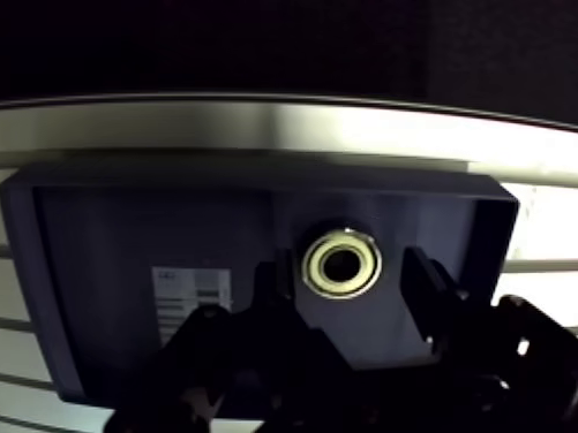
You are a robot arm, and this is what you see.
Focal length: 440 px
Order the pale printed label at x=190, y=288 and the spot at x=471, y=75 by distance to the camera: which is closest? The spot at x=471, y=75
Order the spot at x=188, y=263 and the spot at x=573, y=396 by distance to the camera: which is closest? The spot at x=573, y=396
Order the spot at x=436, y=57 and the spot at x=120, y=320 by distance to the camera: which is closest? The spot at x=436, y=57
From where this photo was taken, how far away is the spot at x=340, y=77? Around 170 millimeters
